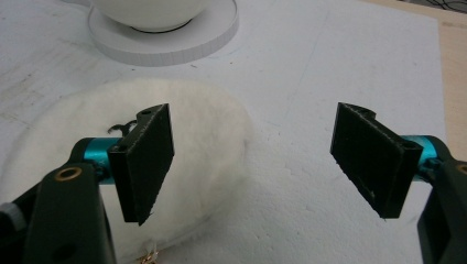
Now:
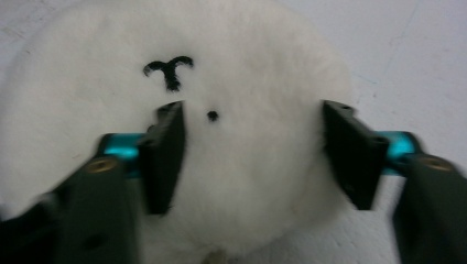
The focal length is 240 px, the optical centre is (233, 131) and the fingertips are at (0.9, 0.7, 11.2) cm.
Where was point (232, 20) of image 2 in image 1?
[168, 95]
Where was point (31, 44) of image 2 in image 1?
[31, 124]
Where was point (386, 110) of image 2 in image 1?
[287, 142]
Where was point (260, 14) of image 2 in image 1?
[185, 89]
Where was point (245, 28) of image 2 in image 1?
[176, 98]
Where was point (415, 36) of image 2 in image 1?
[304, 93]
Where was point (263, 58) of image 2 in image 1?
[189, 115]
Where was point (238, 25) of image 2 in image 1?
[172, 97]
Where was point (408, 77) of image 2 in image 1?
[300, 119]
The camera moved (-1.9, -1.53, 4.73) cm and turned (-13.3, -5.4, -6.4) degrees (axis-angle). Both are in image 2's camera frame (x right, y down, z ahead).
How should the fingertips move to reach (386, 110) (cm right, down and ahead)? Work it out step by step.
Same point in image 1: (287, 142)
Lens distortion: small
Corrected for the turn = (287, 142) rotated by (13.3, 5.4, 6.4) degrees = (314, 93)
Shift in x = 314 - 386 = -72 px
Pixels from centre = 314 - 233 = 81 px
Depth = (focal length * move right - pixels from centre * move ahead) / shift = (240 * (-1.9) - 81 * 4.73) / (-72) = (-456 - 383.13) / (-72) = -839.13 / (-72) = 11.7 cm
Right of the camera = (x - centre x) * depth / focal length = (386 - 233) * 11.7 / 240 = 7.5 cm
Down from the camera = (y - centre y) * depth / focal length = (110 - 131) * 11.7 / 240 = -1.0 cm
From the fingertips = (right, down, depth) - fingertips = (7.5, -1.0, 11.7) - (0.9, 0.7, 11.2) = (6.6, -1.7, 0.5) cm
Would closing now pinch that exact spot? no
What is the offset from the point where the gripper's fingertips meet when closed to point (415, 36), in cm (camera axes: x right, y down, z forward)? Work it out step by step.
Same point in image 1: (304, 93)
Lens distortion: small
Corrected for the turn = (304, 93) rotated by (13.3, 5.4, 6.4) degrees = (343, 41)
Shift in x = 343 - 415 = -72 px
Pixels from centre = 343 - 233 = 110 px
Depth = (focal length * move right - pixels from centre * move ahead) / shift = (240 * (-1.9) - 110 * 4.73) / (-72) = (-456 - 520.3) / (-72) = -976.3 / (-72) = 13.6 cm
Right of the camera ≈ 10.5 cm
Down from the camera ≈ -5.4 cm
From the fingertips = (right, down, depth) - fingertips = (10.5, -5.4, 13.6) - (0.9, 0.7, 11.2) = (9.6, -6.1, 2.4) cm
Would closing now pinch that exact spot? no
